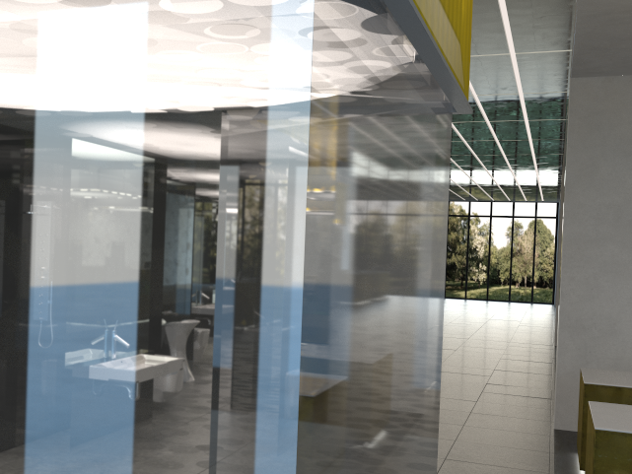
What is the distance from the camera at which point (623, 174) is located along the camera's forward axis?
13.6 m

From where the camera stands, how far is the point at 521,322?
118 feet

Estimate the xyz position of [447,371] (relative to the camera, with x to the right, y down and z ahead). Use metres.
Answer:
(2.82, 3.03, 19.71)

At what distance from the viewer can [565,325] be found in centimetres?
1375

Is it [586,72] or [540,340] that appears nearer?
[586,72]

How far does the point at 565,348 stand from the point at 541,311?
1235 inches

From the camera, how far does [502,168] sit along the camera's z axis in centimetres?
3300

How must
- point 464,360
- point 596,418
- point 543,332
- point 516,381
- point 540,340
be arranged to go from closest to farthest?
point 596,418 → point 516,381 → point 464,360 → point 540,340 → point 543,332

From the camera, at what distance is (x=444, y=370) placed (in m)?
19.8

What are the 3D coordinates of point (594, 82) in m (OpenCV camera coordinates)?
(4.06, -2.31, 13.75)

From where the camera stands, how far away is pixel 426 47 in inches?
213

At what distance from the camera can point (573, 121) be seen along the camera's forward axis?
1381 cm

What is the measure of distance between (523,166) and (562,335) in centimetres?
1921

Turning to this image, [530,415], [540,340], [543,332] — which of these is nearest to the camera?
[530,415]

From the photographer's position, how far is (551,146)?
26.4 metres

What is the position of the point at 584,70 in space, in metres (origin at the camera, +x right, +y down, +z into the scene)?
(3.79, -2.40, 13.29)

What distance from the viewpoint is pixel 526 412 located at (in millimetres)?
15034

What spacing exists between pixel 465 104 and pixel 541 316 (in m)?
34.4

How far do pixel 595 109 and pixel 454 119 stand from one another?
7910 millimetres

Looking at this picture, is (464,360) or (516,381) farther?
(464,360)

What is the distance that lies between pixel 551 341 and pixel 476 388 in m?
11.9

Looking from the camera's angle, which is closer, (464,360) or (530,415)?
(530,415)

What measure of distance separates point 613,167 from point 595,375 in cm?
371
